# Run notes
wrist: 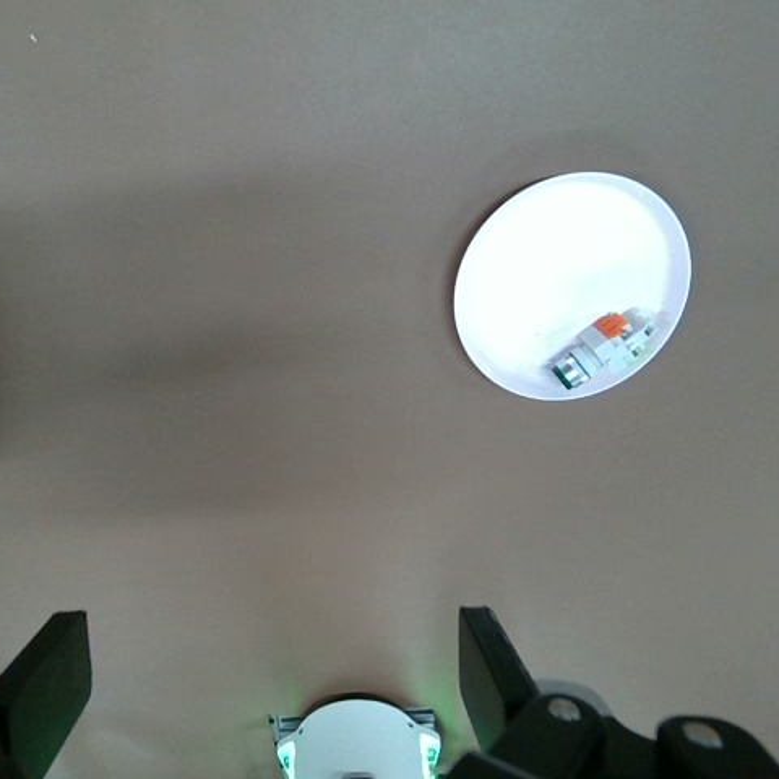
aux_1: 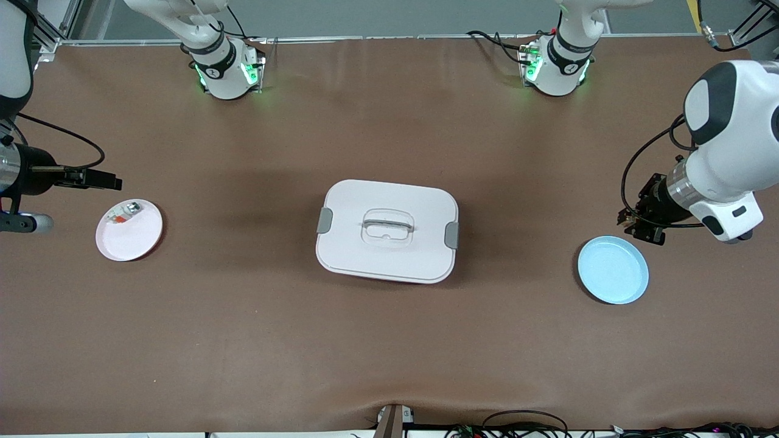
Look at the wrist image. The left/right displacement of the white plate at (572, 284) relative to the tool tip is 22.1 cm to the right.
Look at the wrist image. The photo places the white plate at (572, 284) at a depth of 50.5 cm.
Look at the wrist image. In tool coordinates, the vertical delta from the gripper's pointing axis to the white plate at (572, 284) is 10.6 cm up.
